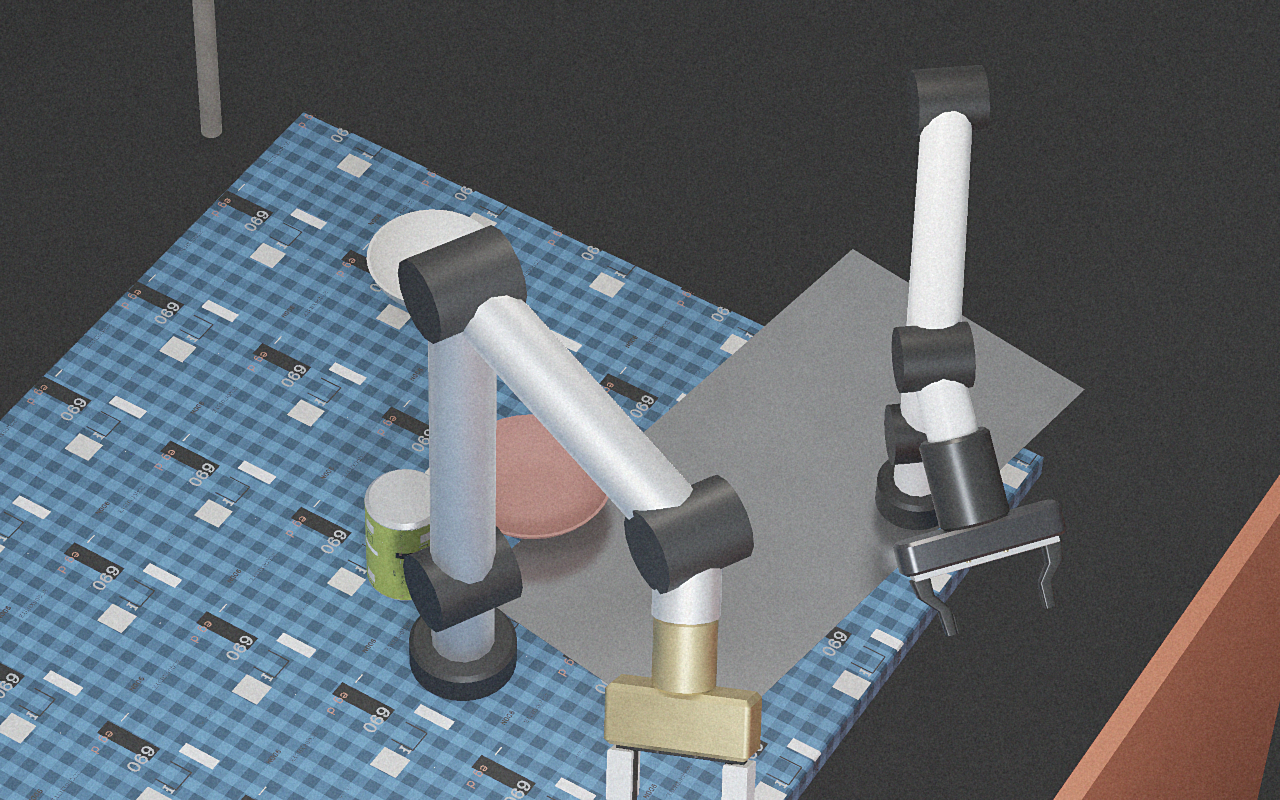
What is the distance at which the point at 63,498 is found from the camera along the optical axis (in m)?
4.035

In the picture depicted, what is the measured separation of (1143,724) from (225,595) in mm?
882

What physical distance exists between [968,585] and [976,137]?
0.783 m

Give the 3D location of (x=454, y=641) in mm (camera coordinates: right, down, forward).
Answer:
(-168, 219, 3851)

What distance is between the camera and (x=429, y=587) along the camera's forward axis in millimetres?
3788

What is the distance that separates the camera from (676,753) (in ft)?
11.782

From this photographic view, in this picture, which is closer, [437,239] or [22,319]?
[437,239]

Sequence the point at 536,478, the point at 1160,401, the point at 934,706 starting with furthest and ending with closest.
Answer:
the point at 1160,401 → the point at 934,706 → the point at 536,478

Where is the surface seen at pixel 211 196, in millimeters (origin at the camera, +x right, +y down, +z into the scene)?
(-565, -268, 5593)

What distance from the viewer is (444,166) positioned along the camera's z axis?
5.642 meters

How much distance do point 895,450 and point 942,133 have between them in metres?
0.386

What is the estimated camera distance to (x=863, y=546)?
402.3 cm

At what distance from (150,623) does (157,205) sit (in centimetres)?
171.6

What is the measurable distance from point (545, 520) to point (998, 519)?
0.551 meters

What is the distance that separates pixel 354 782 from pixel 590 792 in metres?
0.213

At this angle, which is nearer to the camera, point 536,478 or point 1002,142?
point 536,478

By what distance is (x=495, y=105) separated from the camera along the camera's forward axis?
18.776 feet

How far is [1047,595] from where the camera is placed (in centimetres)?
367.6

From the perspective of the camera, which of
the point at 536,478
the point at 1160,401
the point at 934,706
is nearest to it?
the point at 536,478

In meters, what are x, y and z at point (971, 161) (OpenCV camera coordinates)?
(0.444, -0.319, 5.677)

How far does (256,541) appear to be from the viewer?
13.145 ft

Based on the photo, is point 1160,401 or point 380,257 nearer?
point 380,257

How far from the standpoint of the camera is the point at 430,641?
3.887 m
